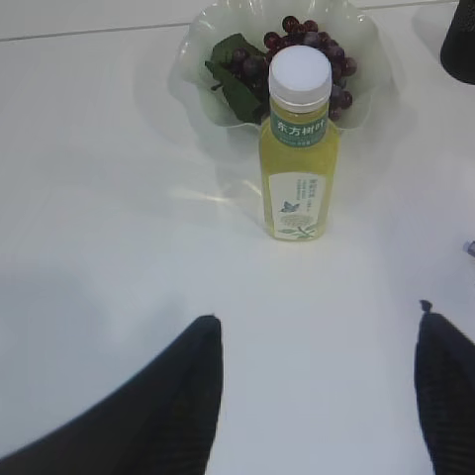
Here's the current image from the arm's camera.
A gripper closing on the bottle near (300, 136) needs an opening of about 58 mm.
